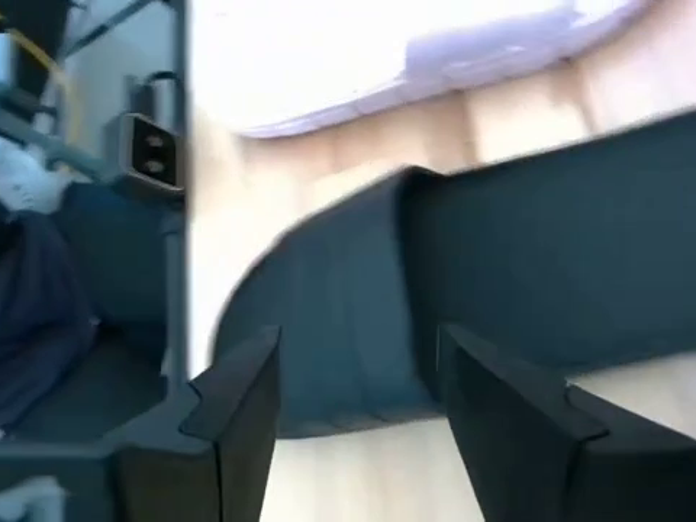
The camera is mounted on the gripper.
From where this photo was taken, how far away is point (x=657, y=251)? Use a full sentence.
As far as I can tell, point (x=657, y=251) is 15.7 cm from the camera.

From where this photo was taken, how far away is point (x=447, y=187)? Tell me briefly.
From the lens, point (x=447, y=187) is about 19.6 cm away.

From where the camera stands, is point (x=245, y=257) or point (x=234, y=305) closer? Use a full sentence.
Of point (x=245, y=257) and point (x=234, y=305), the one in front from the camera's view is point (x=234, y=305).

